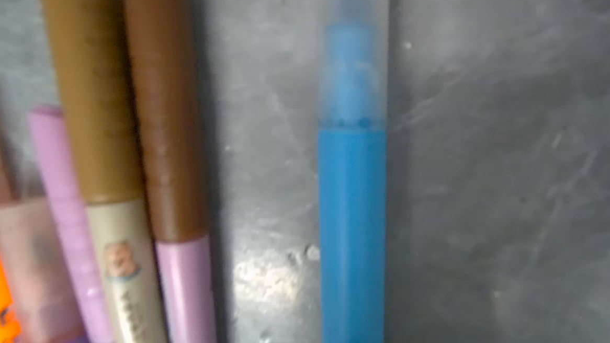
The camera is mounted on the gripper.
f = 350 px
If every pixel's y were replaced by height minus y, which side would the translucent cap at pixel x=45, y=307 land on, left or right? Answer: left
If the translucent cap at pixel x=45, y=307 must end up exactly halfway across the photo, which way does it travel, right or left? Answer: right
